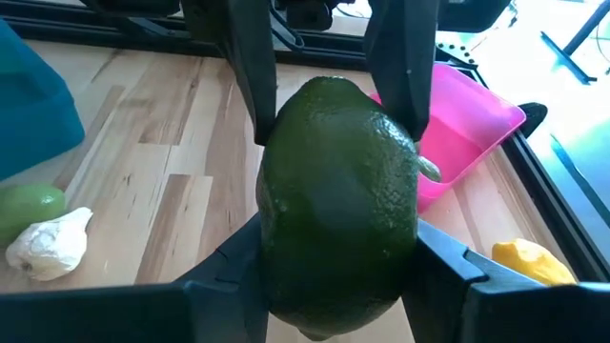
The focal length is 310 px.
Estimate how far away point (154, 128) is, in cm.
35.2
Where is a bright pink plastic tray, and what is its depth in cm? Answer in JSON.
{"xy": [475, 119], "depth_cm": 39.5}
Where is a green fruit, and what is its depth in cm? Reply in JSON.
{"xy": [337, 180], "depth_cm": 7.5}
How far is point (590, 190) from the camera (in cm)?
164.2
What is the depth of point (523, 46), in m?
2.693
